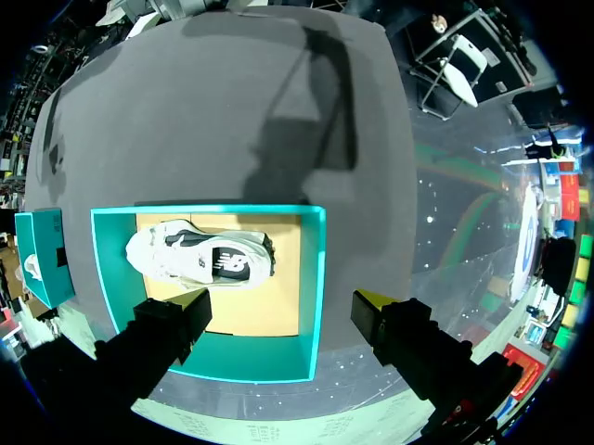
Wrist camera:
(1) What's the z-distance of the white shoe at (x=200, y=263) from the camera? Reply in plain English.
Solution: It's 26.9 cm away.
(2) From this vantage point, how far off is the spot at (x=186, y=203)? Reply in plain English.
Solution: That's 34.9 cm.
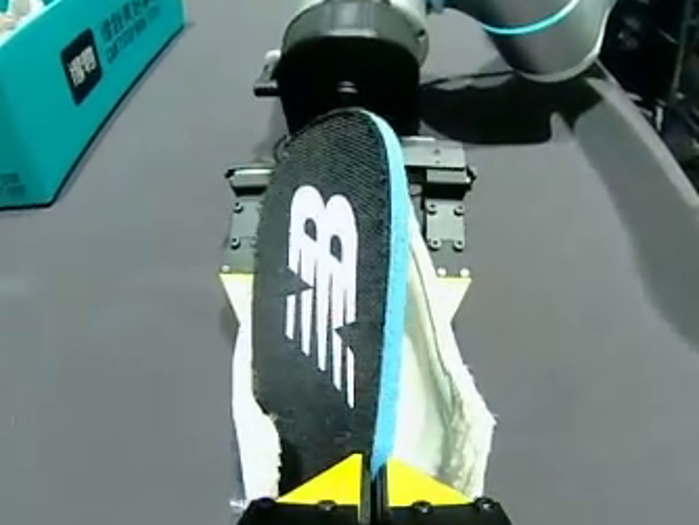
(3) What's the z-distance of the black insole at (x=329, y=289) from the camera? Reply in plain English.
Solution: It's 13.1 cm away.
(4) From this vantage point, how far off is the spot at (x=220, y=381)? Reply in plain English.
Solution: That's 22.4 cm.
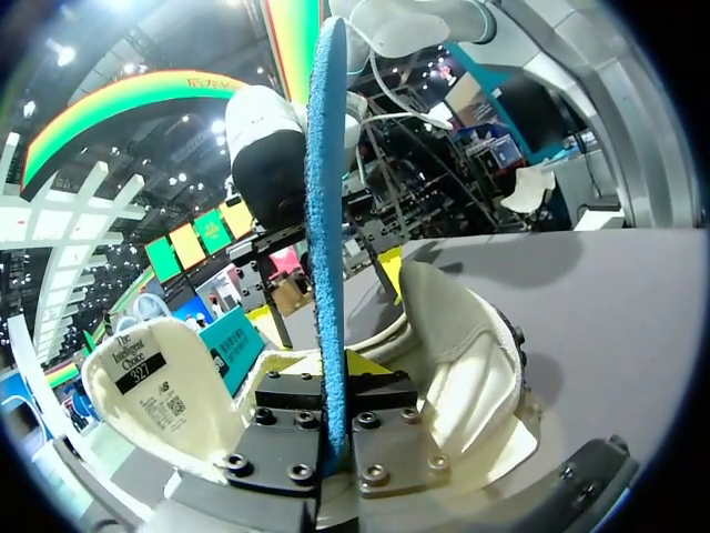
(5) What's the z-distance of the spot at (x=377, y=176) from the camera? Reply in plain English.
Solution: It's 216.9 cm away.
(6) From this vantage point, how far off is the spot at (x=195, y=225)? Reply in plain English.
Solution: That's 620.7 cm.
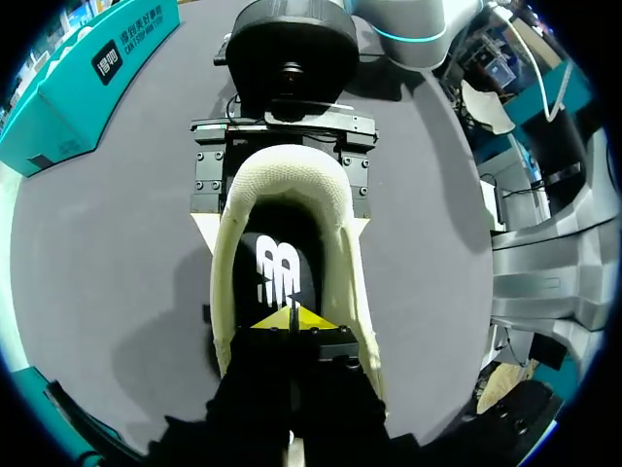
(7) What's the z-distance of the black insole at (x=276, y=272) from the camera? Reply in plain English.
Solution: It's 13.2 cm away.
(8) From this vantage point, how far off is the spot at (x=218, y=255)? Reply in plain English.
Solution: That's 8.4 cm.
